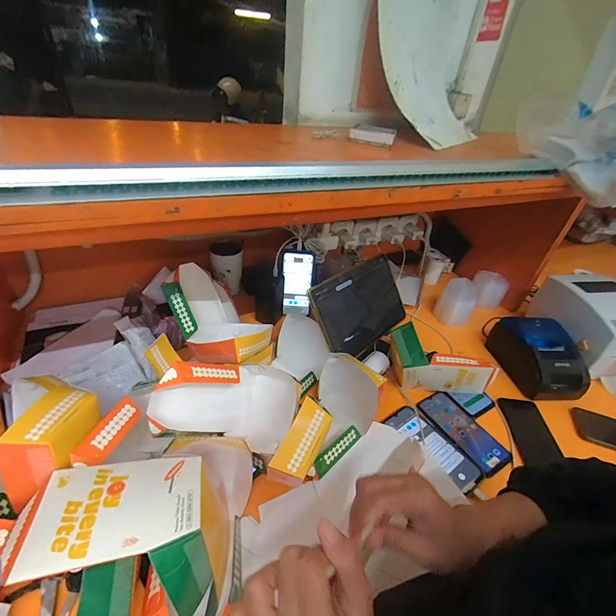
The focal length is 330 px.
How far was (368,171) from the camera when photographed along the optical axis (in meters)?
0.464

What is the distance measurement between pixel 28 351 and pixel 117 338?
0.509 ft

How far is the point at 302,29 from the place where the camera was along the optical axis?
2.467 feet

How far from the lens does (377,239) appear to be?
101.1 cm

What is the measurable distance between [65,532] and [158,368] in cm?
27.2

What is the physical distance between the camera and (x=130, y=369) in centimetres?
65.0

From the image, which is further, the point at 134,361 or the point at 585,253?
the point at 585,253

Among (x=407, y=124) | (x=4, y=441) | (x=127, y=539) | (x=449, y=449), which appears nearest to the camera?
(x=127, y=539)

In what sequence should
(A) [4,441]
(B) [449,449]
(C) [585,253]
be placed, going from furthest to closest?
(C) [585,253], (B) [449,449], (A) [4,441]

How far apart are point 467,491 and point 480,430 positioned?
136mm

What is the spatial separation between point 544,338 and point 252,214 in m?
0.677

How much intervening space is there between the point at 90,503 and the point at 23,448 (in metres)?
0.095

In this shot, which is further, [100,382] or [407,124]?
[407,124]

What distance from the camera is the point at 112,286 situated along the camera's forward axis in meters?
0.821

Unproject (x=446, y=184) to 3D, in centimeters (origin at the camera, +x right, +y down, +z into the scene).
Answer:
(21.6, -19.2, 51.5)

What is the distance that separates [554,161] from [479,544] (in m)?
0.666

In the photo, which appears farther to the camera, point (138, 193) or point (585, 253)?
point (585, 253)

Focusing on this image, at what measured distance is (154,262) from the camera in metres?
0.823

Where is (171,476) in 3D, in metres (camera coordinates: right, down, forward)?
(-0.153, 0.190, 0.373)

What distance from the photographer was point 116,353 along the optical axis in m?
0.668

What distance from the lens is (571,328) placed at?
731 mm

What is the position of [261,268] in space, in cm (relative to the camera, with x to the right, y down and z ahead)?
(-13.4, -11.4, 96.1)

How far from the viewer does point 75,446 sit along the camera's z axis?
1.280ft
